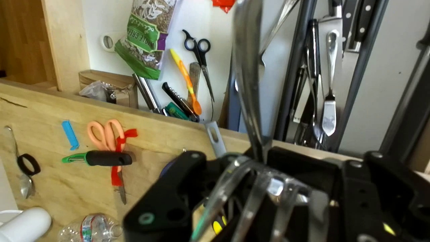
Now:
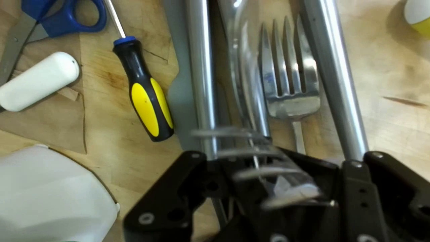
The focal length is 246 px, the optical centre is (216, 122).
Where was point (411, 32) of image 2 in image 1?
hidden
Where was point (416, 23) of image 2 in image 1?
hidden
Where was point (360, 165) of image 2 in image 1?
on the gripper
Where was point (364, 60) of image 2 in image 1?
hidden
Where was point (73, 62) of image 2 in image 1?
hidden
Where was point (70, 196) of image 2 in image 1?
out of view
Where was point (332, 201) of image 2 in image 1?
on the gripper
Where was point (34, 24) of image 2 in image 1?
hidden
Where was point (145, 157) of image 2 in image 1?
out of view
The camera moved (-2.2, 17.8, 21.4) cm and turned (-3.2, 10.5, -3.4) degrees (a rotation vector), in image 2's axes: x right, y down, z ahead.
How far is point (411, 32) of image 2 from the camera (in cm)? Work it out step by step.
Same point in image 1: hidden, so can't triangulate
Estimated depth ≈ 17.8 cm
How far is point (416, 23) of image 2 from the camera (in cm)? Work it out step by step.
Same point in image 1: hidden, so can't triangulate
Estimated depth ≈ 15.9 cm
